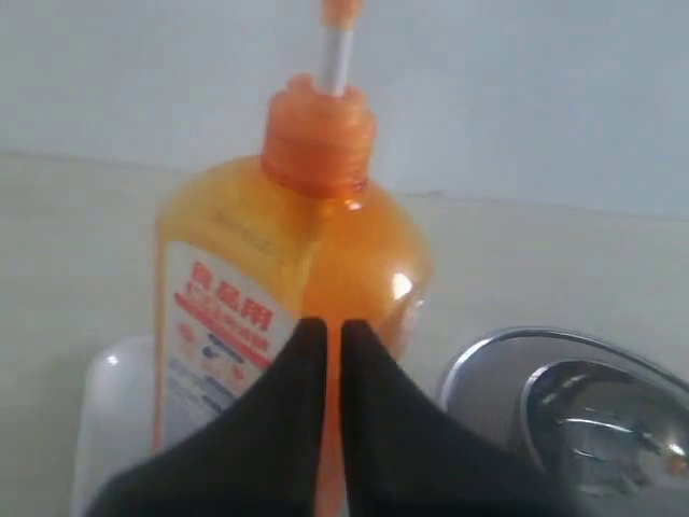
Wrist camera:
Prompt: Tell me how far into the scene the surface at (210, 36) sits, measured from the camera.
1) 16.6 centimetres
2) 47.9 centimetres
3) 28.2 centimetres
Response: 2

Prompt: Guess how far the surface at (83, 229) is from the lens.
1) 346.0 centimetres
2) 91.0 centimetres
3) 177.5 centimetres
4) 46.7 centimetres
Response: 4

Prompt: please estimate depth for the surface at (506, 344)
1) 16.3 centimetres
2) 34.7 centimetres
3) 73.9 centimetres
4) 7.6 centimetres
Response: 2

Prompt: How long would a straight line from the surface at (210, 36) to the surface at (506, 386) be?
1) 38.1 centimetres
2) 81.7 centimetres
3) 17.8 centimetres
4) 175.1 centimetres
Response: 1

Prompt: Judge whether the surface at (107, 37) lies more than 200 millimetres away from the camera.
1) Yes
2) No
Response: 1

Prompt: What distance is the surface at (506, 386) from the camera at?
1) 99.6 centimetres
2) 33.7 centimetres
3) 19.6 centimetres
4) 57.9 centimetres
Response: 2

